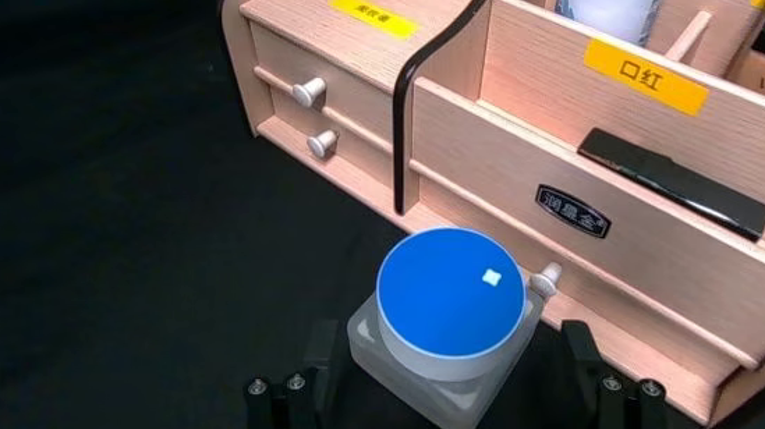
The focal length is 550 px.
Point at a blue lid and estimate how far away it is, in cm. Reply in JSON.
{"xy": [450, 294], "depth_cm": 19.5}
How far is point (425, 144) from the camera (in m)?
0.241
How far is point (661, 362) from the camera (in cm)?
22.9
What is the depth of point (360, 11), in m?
0.272
